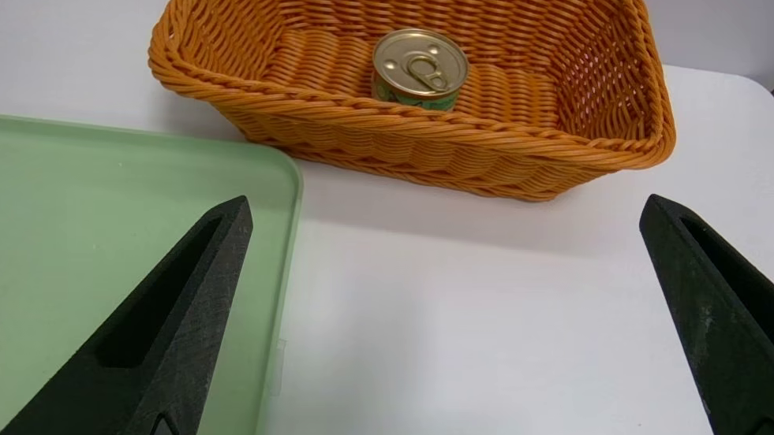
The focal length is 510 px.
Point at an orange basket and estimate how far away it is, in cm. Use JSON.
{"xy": [405, 109], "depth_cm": 26.7}
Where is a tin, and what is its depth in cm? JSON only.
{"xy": [419, 69], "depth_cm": 34.8}
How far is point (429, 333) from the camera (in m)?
0.297
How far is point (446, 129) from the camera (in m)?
0.267
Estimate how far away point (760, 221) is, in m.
0.378
